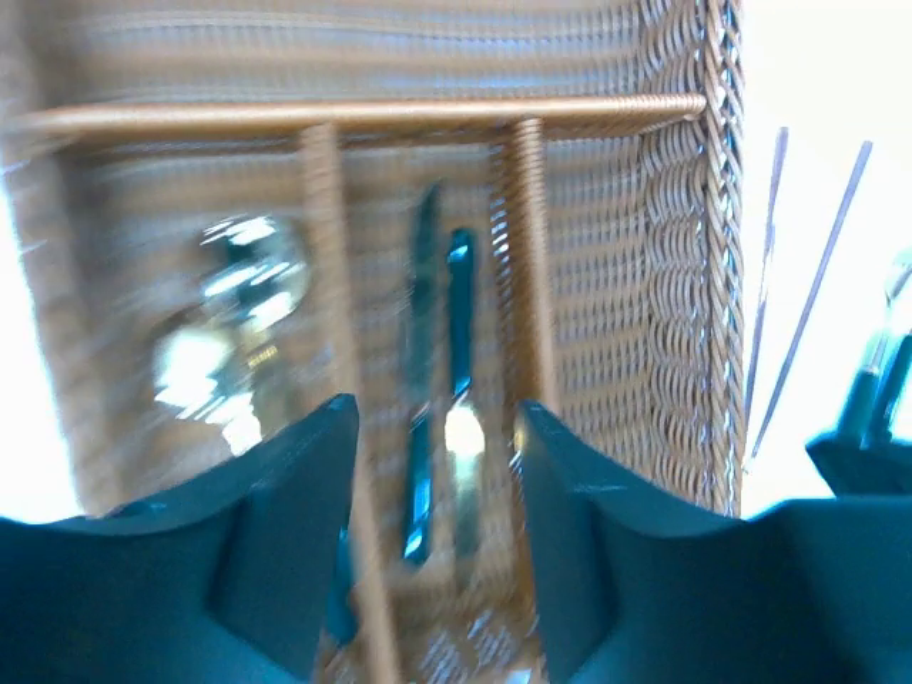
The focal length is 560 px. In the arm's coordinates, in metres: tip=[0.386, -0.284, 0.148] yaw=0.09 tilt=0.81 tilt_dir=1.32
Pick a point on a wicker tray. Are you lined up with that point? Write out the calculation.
Wicker tray: at (603, 195)
Spot straight below the gripper: (355, 347)
Error right in the picture ≈ 0.131 m
Error up in the picture ≈ 0.077 m
Picture right, in the arm's axes = (cos(yaw), sin(yaw)) = (cos(0.09), sin(0.09)) = (0.996, 0.090)
Picture up, in the arm's axes = (-sin(yaw), cos(yaw)) = (-0.090, 0.996)
Move = error right · picture right + error up · picture up = 0.131 · (0.996, 0.090) + 0.077 · (-0.090, 0.996) = (0.124, 0.088) m
Goal = tip + move = (0.386, -0.284) + (0.124, 0.088) = (0.510, -0.196) m
Length of the move = √(0.124² + 0.088²) = 0.152 m
Lined up (within 0.02 m)? 0.152 ≥ 0.02, so no
